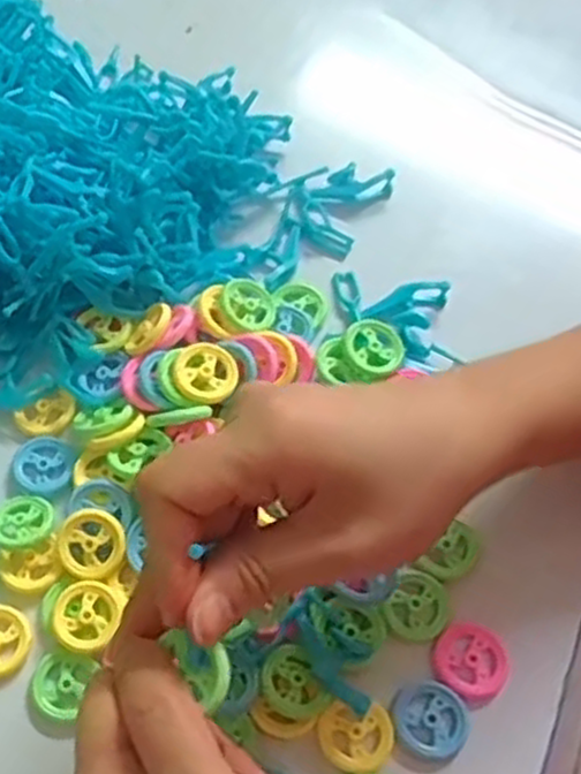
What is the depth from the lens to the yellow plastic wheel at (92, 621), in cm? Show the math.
Edges: (88, 580), (88, 654)
Physical span across the view ≈ 3.1 cm
Span in the image = 654 - 580 = 74 px
Focal length ≈ 860 px
Depth = focal length * physical span / span in the image = 860 * 3.1 / 74 = 36.0 cm
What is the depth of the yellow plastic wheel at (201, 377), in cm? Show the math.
Edges: (171, 373), (239, 373)
Physical span across the view ≈ 3.1 cm
Span in the image = 239 - 171 = 68 px
Depth = focal length * physical span / span in the image = 860 * 3.1 / 68 = 39.2 cm
